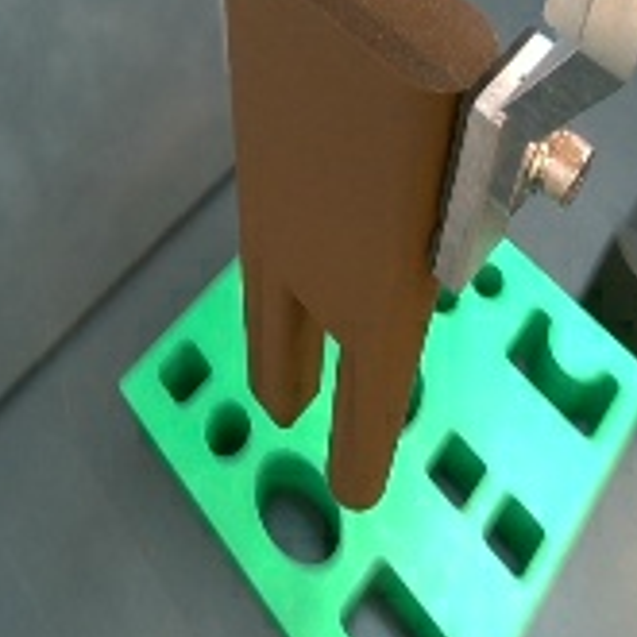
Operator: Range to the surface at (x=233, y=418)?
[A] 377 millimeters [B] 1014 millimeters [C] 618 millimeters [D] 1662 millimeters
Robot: A
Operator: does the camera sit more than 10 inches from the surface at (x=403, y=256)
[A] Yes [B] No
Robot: B
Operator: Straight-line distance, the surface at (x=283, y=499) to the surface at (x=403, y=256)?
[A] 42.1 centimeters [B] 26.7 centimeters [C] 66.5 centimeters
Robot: B
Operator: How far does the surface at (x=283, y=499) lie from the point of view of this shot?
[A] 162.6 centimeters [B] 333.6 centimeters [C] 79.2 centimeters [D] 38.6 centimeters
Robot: D
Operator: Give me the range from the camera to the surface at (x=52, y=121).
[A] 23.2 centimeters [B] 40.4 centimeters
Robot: B
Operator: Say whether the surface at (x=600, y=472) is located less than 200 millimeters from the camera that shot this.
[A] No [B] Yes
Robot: A
